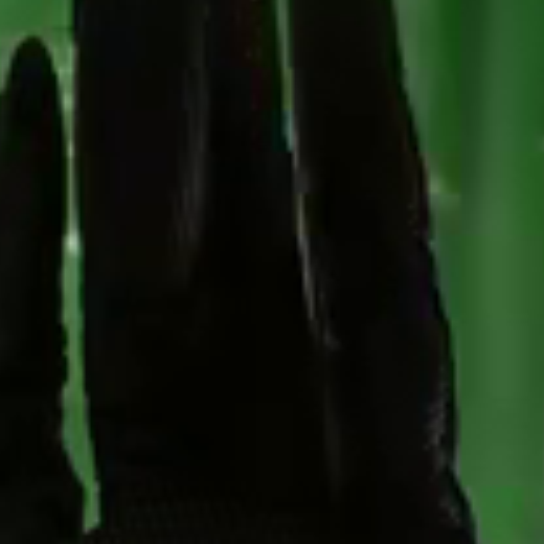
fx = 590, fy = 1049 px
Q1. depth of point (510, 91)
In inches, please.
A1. 51.4 inches

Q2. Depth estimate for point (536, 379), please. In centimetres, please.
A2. 147.7 centimetres

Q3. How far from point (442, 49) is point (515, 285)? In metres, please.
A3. 0.365 metres

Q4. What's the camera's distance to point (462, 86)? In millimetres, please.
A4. 1304 millimetres

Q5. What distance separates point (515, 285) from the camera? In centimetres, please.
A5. 141.2 centimetres

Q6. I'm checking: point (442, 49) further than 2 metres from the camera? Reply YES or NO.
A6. NO

